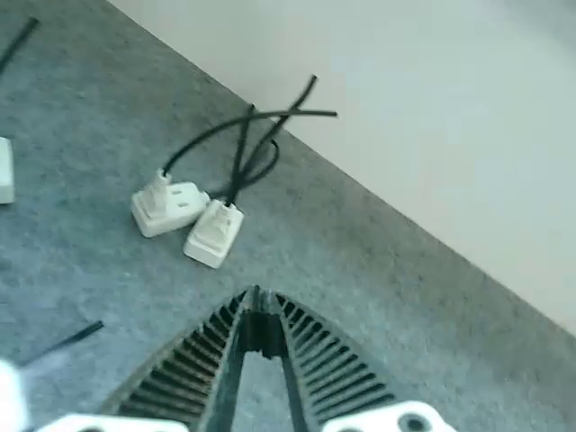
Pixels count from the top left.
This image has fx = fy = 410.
where is the white plug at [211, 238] relative to the camera? answer as x, y, z in cm, using x right, y down, z forward.
Answer: [-6.6, 1.7, 30.2]
